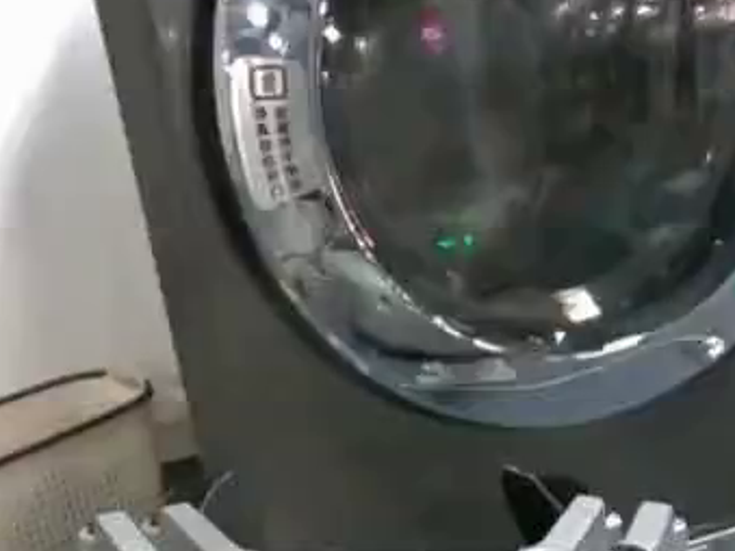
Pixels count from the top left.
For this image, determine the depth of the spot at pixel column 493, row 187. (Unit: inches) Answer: 24.0 in
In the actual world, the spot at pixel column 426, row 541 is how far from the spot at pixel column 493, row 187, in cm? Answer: 31.9 cm
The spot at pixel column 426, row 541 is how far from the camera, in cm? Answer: 63.7 cm
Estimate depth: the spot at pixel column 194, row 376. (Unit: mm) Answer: 592 mm
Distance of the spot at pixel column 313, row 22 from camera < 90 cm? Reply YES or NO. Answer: YES
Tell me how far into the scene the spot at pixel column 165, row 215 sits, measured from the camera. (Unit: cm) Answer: 56.4 cm
